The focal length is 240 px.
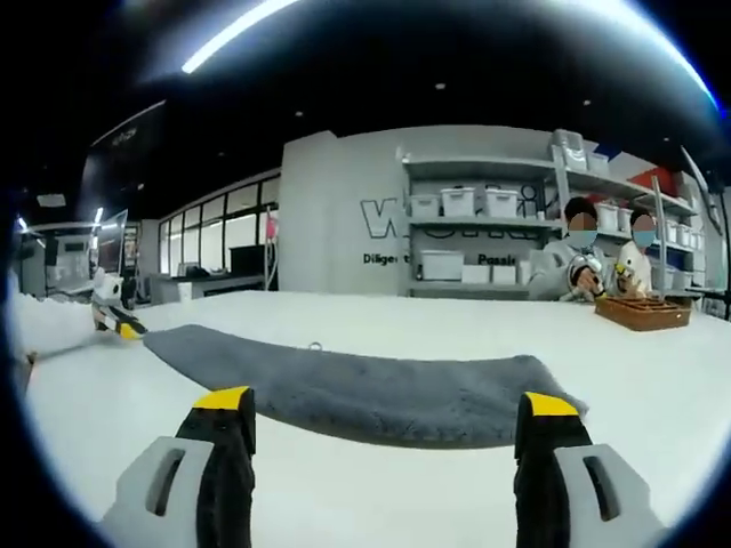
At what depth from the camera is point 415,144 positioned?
2516mm

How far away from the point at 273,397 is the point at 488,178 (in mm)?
2730

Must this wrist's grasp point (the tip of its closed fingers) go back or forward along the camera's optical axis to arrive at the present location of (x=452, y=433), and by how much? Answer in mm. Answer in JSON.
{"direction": "forward", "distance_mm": 49}

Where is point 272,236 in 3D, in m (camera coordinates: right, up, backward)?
(-1.303, 0.582, -2.724)

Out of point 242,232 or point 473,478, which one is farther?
point 242,232

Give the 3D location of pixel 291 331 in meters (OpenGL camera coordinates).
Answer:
(-0.200, -0.109, -0.524)

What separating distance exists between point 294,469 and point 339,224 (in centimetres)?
284.3

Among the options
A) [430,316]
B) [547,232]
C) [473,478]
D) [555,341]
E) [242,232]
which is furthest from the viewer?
[242,232]

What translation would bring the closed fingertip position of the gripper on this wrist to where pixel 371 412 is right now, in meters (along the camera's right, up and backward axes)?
(-0.018, -0.071, -0.085)

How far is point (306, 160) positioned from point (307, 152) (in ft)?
0.390

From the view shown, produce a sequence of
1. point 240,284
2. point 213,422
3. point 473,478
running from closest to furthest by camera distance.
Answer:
point 213,422 → point 473,478 → point 240,284

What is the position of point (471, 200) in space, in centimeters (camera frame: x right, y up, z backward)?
(76.3, 69.3, -181.0)

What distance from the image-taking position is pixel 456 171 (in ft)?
6.989

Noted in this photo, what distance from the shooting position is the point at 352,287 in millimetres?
2865

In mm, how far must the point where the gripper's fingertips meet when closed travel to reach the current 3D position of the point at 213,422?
98

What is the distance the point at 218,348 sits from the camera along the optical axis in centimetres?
35.0

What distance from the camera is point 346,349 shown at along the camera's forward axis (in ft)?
1.384

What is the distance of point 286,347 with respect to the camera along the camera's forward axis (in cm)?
37.3

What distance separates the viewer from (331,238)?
285.4cm

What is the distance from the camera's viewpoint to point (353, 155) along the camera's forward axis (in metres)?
2.707

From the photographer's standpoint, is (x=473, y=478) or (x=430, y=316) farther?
(x=430, y=316)

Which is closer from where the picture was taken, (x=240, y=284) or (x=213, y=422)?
(x=213, y=422)

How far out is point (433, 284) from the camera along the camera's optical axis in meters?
2.101

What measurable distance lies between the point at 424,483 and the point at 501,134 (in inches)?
125.01

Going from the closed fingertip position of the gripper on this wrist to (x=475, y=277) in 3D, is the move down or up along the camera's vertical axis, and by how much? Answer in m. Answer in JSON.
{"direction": "up", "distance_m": 0.112}

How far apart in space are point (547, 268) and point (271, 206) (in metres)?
3.968

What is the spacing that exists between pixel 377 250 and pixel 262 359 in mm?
2479
